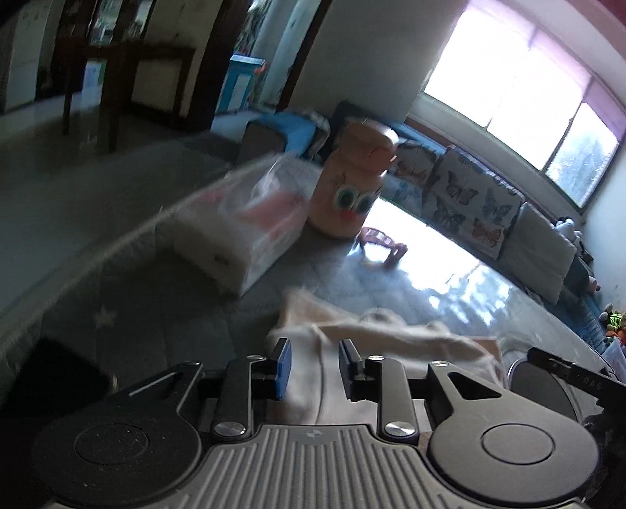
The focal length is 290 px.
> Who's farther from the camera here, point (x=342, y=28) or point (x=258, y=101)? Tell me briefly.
Point (x=258, y=101) is farther.
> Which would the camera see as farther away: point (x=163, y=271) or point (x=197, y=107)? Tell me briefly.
Point (x=197, y=107) is deeper.
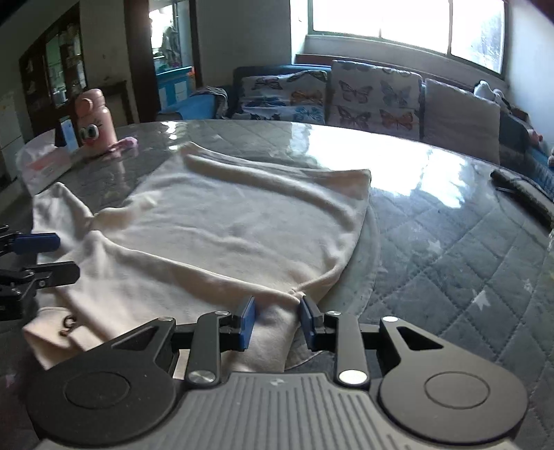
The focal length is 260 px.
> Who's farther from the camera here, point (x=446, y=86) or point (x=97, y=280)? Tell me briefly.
Point (x=446, y=86) is farther.
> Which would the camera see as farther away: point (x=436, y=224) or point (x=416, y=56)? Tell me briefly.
Point (x=416, y=56) is deeper.
